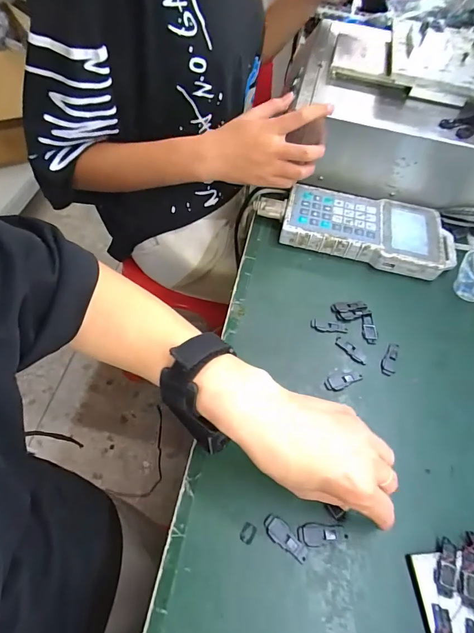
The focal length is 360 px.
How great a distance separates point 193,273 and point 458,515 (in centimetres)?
49.8

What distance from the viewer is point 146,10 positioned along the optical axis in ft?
1.34

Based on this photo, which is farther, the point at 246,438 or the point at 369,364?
the point at 369,364

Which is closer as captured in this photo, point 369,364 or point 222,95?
point 369,364

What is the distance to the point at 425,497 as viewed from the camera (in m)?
0.33

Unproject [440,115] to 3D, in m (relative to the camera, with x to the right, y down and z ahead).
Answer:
(0.258, -0.254, 0.463)

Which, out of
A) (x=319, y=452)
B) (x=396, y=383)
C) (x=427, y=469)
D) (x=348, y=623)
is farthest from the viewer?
(x=396, y=383)

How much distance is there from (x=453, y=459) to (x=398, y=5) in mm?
840

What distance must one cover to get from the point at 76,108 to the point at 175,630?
0.52 meters

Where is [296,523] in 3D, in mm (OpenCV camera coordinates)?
(49, 172, 304)

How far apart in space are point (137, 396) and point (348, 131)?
2.915 feet

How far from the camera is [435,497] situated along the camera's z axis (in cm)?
32.5

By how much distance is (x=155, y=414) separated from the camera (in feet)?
3.43

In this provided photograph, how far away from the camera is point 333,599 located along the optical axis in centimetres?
28.1

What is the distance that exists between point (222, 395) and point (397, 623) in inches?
8.72

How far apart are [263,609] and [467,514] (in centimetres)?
18.9

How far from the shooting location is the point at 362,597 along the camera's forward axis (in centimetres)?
28.5

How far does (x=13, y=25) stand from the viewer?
3.438 ft

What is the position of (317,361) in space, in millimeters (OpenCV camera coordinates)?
(86, 48, 392)

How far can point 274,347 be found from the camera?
15.70 inches

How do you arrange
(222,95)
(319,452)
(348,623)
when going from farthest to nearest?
1. (222,95)
2. (348,623)
3. (319,452)

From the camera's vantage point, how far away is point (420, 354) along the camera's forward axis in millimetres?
406
